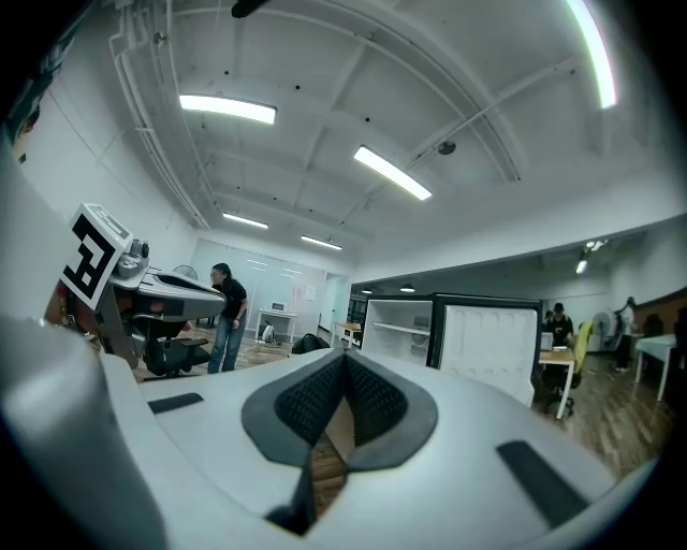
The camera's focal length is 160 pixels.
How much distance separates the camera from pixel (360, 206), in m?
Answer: 3.708 m
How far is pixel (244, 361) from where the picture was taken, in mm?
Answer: 2168 mm
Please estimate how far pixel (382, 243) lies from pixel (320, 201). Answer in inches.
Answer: 84.0 in
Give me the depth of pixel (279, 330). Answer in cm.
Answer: 391.6 cm
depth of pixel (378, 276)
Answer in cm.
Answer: 472.5 cm
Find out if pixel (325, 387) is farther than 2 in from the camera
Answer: yes
